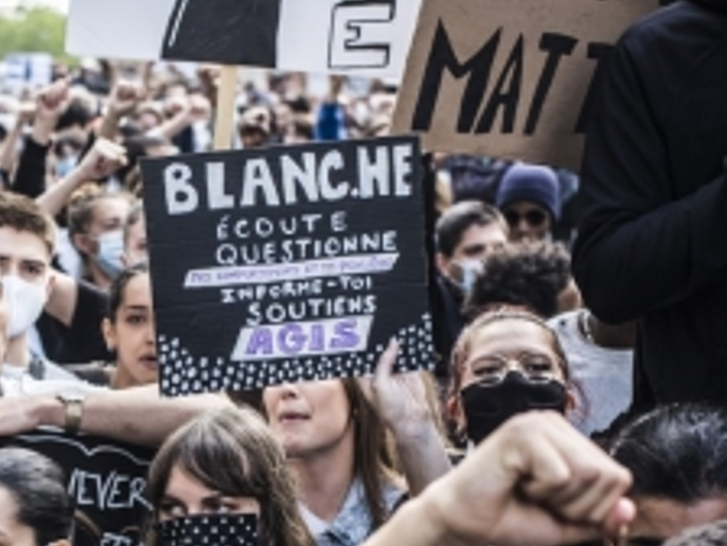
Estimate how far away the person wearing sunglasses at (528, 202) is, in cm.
945.3
